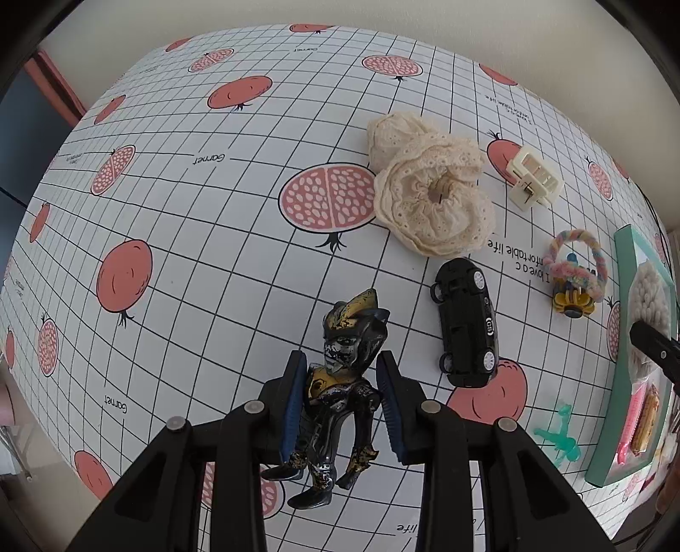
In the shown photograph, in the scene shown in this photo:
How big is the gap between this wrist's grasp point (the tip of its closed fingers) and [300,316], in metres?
0.041

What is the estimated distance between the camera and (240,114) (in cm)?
19.9

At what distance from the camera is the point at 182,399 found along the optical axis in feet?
0.480

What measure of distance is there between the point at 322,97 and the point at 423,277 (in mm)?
196

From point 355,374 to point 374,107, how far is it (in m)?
0.231

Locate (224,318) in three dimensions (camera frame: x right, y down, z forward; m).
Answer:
(-0.073, 0.019, 0.158)

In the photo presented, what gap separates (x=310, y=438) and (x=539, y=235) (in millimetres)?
234

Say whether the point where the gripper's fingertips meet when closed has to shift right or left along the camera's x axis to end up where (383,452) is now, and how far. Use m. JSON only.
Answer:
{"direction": "right", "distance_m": 0.030}

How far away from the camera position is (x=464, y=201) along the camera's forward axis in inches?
6.24

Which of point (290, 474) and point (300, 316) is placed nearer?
point (290, 474)

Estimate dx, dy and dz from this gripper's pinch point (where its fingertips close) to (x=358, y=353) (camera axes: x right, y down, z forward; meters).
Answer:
(0.009, -0.009, -0.028)

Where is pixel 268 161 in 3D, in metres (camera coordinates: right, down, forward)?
(-0.054, -0.102, 0.185)

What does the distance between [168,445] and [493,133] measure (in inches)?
13.15

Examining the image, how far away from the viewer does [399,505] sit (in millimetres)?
131

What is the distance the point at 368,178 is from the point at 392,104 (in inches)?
4.06

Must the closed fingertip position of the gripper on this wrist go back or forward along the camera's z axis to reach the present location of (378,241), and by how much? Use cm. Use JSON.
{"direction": "forward", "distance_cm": 4.1}

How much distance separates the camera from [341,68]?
21.7 centimetres

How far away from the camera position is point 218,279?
0.534ft

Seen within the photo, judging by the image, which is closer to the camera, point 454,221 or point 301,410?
point 301,410

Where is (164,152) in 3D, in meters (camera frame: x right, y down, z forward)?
(-0.169, -0.135, 0.189)

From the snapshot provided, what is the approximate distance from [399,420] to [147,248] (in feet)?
0.698

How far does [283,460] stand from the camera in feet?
0.209

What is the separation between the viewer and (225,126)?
195 millimetres

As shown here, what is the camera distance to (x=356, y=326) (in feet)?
0.346
